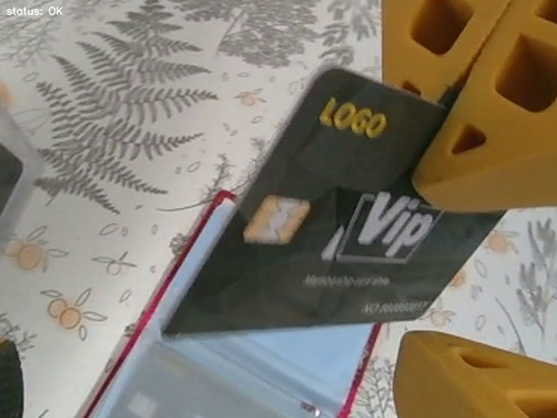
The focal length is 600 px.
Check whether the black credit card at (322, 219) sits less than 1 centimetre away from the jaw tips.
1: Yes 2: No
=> 2
